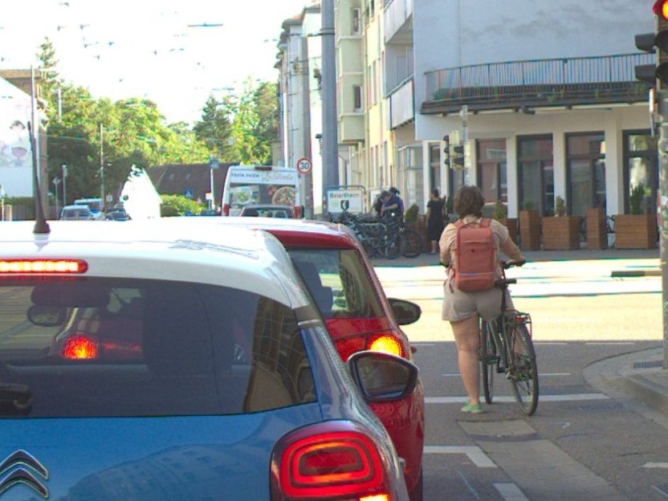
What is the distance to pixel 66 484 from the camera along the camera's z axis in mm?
5640

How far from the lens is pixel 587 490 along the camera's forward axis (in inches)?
595

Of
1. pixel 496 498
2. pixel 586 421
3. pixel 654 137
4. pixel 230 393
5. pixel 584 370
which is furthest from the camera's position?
pixel 654 137

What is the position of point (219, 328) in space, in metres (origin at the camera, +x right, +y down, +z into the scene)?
(-0.25, 0.17, 5.93)

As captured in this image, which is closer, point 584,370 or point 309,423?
point 309,423

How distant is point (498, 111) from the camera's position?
7359cm

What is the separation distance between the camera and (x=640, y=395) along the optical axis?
70.1 ft

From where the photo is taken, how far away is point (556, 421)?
19.5m

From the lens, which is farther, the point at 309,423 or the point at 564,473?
the point at 564,473

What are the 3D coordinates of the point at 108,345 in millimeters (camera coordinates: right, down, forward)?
(-477, 200, 5840)

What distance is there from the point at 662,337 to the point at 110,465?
23.6 meters

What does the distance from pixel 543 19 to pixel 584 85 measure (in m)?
2.08

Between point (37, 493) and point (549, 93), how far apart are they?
208ft

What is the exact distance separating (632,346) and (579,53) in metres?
47.1

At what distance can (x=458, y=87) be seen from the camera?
73909 millimetres

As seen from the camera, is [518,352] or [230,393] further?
[518,352]

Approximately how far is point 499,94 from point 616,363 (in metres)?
48.8

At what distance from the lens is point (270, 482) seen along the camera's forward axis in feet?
18.7

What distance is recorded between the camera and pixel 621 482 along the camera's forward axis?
50.4ft

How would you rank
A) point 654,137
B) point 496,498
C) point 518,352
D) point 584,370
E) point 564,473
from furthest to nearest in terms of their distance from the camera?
point 654,137 → point 584,370 → point 518,352 → point 564,473 → point 496,498

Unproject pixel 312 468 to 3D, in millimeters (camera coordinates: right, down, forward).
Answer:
(-45, 459, 5845)

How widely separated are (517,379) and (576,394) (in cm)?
74

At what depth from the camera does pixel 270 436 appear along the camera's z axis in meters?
5.72
